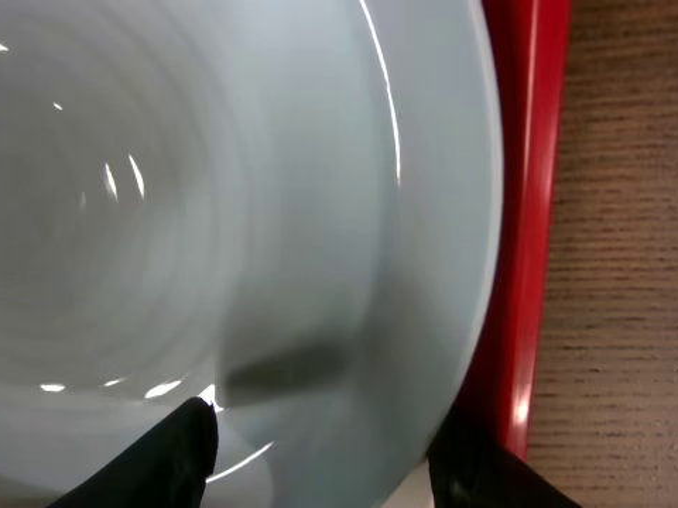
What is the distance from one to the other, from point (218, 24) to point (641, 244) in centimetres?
9.0

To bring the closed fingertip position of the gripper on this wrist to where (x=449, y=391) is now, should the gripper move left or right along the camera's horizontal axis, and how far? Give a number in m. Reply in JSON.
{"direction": "right", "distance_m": 0.024}

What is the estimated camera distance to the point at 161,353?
102mm

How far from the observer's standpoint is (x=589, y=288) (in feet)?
0.308

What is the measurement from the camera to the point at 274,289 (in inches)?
3.72

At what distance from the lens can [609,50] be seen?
0.082 m

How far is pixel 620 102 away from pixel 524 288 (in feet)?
0.128

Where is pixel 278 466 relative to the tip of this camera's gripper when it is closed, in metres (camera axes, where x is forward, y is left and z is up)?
(0.009, 0.009, -0.014)

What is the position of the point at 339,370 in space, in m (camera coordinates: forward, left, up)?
(0.095, 0.000, -0.024)

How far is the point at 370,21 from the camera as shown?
7.9 centimetres

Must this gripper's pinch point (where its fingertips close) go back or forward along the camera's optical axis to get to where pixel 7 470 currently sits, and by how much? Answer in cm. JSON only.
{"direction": "forward", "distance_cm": 2.0}

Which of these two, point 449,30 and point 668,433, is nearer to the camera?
point 449,30

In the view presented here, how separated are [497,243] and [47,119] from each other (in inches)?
3.54

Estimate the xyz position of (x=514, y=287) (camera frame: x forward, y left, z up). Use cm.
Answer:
(7.9, -3.0, -0.6)

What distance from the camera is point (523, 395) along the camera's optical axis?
85 mm

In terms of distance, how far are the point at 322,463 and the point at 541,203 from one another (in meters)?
0.070

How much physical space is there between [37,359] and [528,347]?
108 millimetres

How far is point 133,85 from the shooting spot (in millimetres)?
87

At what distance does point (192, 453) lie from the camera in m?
0.080

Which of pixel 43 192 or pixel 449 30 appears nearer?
pixel 449 30

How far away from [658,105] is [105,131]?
0.342 feet

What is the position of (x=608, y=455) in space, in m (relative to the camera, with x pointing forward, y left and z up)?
(0.103, -0.059, -0.044)

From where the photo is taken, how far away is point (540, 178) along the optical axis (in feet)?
0.241

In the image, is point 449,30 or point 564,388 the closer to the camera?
point 449,30

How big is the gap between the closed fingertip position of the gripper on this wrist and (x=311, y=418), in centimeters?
0.6
